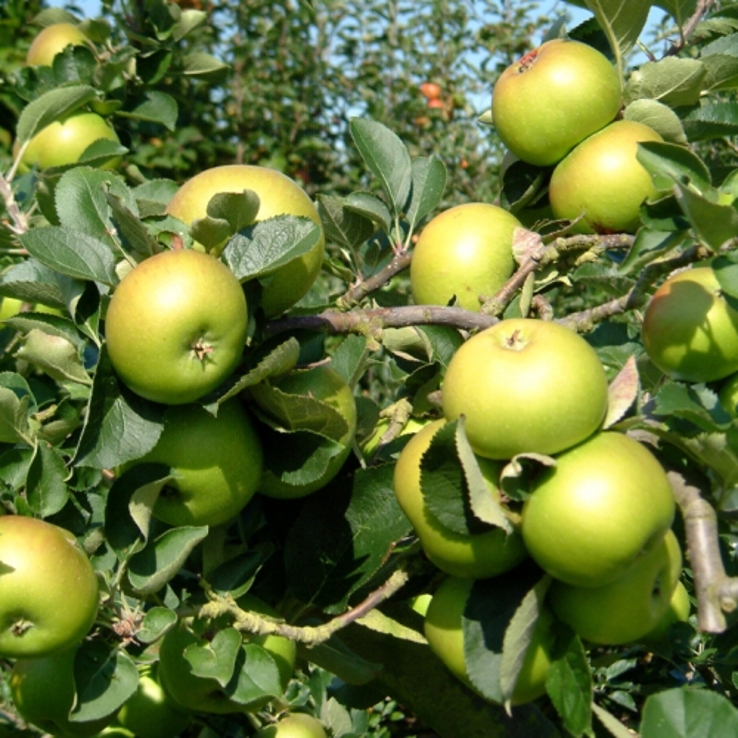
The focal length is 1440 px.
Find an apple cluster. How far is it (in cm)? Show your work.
Pixel: (560, 505)
Opposite edges: (495, 325), (592, 644)
Size in the image = √((592 - 495)² + (644 - 325)²) = 333 px
Real size ≈ 15.3 cm
Distance = focal length · real size / size in the image = 1440 · 15.3 / 333 = 66.2 cm
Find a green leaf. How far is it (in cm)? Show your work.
Pixel: (343, 538)
Opposite edges: (300, 598), (393, 465)
Size in the image = √((393 - 300)² + (598 - 465)²) = 162 px
Real size ≈ 9.1 cm
Distance = focal length · real size / size in the image = 1440 · 9.1 / 162 = 80.9 cm
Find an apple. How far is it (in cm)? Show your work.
Pixel: (526, 388)
Opposite edges: (442, 390), (607, 387)
Size in the image = √((607 - 442)² + (390 - 387)²) = 165 px
Real size ≈ 7.6 cm
Distance = focal length · real size / size in the image = 1440 · 7.6 / 165 = 66.3 cm
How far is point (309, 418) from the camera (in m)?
0.75
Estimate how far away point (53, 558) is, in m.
0.72
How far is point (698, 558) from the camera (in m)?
0.65
